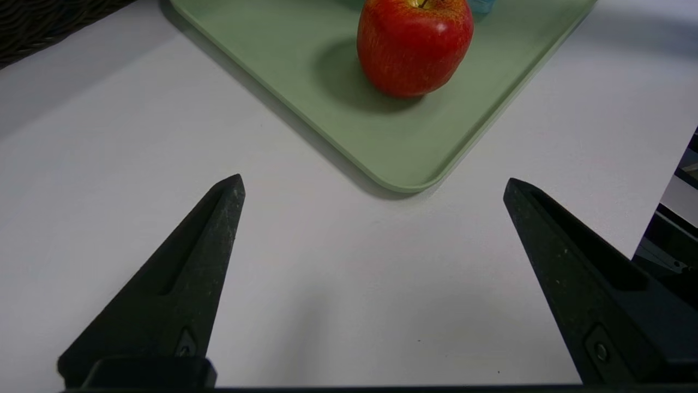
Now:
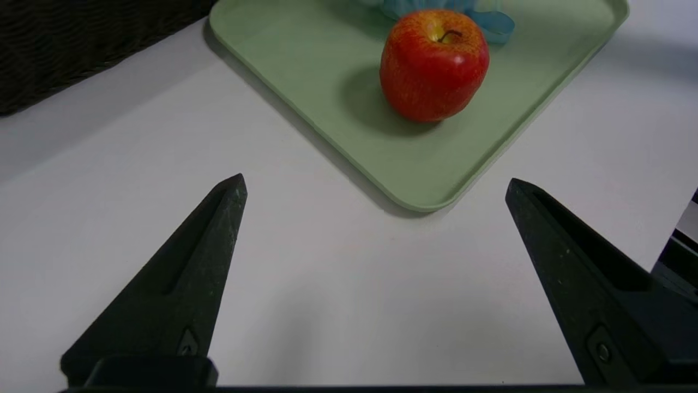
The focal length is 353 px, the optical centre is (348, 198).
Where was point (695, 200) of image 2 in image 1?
[677, 174]
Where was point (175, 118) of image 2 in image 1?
[132, 99]
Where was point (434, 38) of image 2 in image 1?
[414, 4]
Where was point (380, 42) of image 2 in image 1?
[356, 11]
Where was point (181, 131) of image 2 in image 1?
[140, 114]
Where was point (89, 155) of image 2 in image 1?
[32, 143]
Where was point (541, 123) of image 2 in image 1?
[526, 97]
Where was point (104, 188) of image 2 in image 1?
[53, 179]
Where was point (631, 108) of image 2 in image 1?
[615, 80]
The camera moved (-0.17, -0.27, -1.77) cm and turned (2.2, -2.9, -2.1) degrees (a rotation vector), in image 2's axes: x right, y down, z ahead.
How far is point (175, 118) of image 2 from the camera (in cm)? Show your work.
In image 1: (132, 99)
Lens distortion: small
With the camera's turn undone = (132, 99) rotated by (-2.2, 2.9, 2.1) degrees = (161, 109)
Parallax in x = 161 - 175 = -14 px
Pixels from centre = 161 - 348 = -187 px
Depth = (focal length · move right - pixels from centre · move ahead) / parallax = (353 · (-0.17) - (-187) · (-1.77)) / (-14) = (-60.01 - 330.99) / (-14) = -391 / (-14) = 27.9 cm
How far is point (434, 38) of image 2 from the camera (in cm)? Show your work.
In image 1: (414, 4)
Lens distortion: small
With the camera's turn undone = (414, 4) rotated by (-2.2, 2.9, 2.1) degrees = (438, 22)
Parallax in y = 22 - 38 = -16 px
Pixels from centre = 22 - 198 = -176 px
Depth = (focal length · move down - pixels from centre · move ahead) / parallax = (353 · (-0.27) - (-176) · (-1.77)) / (-16) = (-95.31 - 311.52) / (-16) = -406.83 / (-16) = 25.4 cm
